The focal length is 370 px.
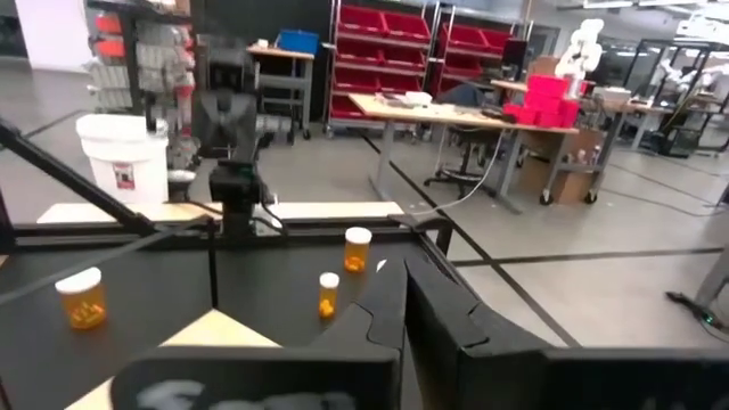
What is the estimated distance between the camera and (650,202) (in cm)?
393.7

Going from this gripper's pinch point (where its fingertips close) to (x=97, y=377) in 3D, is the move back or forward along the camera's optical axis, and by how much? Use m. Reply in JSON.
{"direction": "forward", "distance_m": 0.302}

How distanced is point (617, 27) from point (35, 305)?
20.395ft

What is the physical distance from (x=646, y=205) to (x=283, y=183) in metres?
3.706

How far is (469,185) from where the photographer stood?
3.624 meters

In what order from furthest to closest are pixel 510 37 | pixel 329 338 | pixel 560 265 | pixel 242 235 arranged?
pixel 510 37
pixel 560 265
pixel 242 235
pixel 329 338

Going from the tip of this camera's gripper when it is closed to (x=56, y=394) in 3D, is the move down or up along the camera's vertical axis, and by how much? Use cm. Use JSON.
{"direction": "down", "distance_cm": 18.2}

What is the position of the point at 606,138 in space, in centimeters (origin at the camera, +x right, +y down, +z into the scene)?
(227.6, -65.2, 347.6)

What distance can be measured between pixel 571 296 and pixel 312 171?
94.70 inches

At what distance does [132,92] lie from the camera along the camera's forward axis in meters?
2.386

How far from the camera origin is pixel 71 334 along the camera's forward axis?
0.459 metres

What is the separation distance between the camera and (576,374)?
35 millimetres

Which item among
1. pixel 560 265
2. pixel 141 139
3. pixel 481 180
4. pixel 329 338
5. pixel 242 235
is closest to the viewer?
pixel 329 338

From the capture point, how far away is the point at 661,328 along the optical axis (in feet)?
6.603

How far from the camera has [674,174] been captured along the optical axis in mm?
5044

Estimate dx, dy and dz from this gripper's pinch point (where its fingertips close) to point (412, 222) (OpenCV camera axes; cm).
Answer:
(8.9, 1.6, 69.8)

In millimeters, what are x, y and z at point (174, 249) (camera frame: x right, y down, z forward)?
(-340, 76, 646)

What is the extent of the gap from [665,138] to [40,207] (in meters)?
6.943

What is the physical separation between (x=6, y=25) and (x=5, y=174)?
347.5cm

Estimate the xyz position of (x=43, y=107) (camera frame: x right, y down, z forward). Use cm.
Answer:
(-335.2, -102.8, 377.1)

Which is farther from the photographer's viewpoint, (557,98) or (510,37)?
(510,37)

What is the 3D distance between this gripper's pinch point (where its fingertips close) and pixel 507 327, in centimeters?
4.7

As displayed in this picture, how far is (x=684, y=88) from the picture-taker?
186.20 inches

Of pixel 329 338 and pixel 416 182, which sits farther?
pixel 416 182

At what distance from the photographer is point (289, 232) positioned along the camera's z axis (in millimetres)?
723

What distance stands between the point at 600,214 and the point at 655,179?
6.828 ft

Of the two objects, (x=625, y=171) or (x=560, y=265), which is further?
(x=625, y=171)
